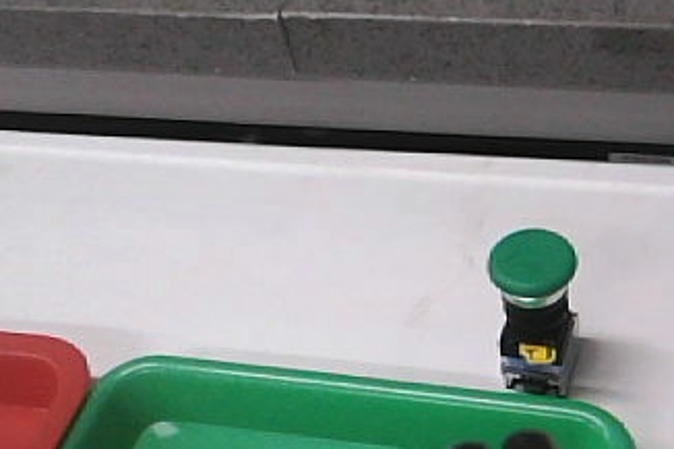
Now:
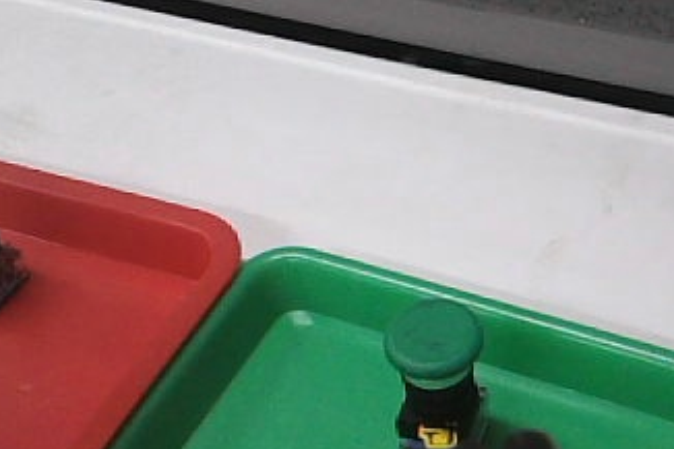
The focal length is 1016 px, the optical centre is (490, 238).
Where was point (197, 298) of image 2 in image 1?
[47, 430]
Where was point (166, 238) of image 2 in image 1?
[9, 371]
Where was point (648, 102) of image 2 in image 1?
[493, 147]
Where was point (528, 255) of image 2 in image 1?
[394, 322]
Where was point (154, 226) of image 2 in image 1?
out of view
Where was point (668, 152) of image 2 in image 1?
[520, 194]
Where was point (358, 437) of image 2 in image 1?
out of view
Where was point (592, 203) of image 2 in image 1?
[451, 258]
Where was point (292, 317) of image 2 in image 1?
[154, 431]
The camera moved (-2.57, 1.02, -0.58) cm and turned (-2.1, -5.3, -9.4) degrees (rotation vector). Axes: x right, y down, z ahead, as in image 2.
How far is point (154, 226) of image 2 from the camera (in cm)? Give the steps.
Same point in image 1: out of view, so can't triangulate
Depth by eye: about 51.0 cm
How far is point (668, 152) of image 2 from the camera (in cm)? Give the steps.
Same point in image 1: (520, 194)
Lens distortion: small
With the camera's turn undone = (520, 194) rotated by (2.1, 5.3, 9.4) degrees = (624, 170)
Parallax in x = 624 - 668 = -44 px
Pixels from centre = 624 - 490 = 134 px
Depth = (focal length * move right - pixels from centre * move ahead) / parallax = (1016 * (-2.57) - 134 * (-0.58)) / (-44) = (-2611.12 - (-77.72)) / (-44) = -2533.4 / (-44) = 57.6 cm
